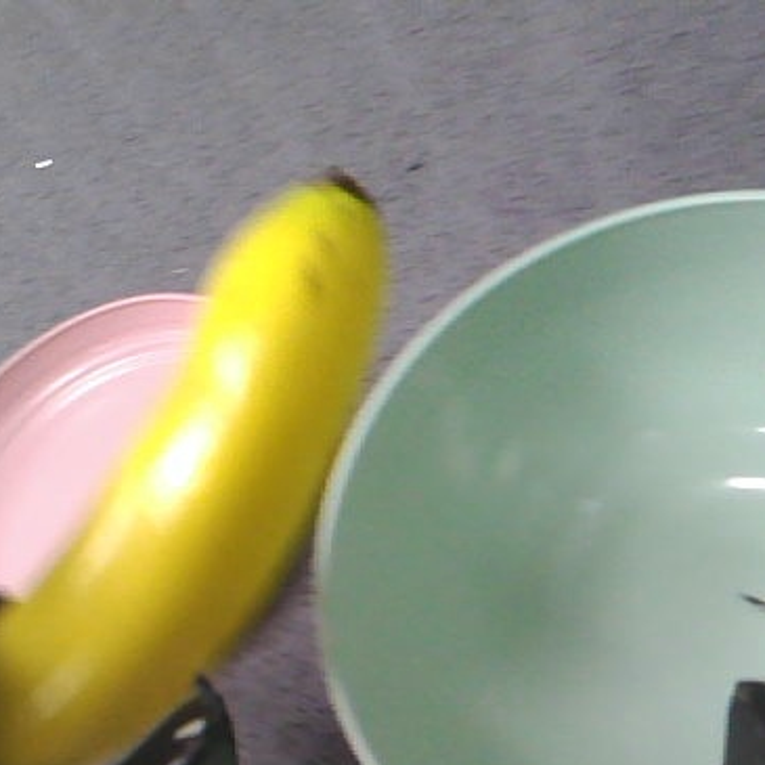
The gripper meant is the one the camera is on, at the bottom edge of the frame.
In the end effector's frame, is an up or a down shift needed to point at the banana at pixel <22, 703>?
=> down
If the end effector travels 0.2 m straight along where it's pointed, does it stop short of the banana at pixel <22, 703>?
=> nope
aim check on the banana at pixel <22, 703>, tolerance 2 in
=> nope
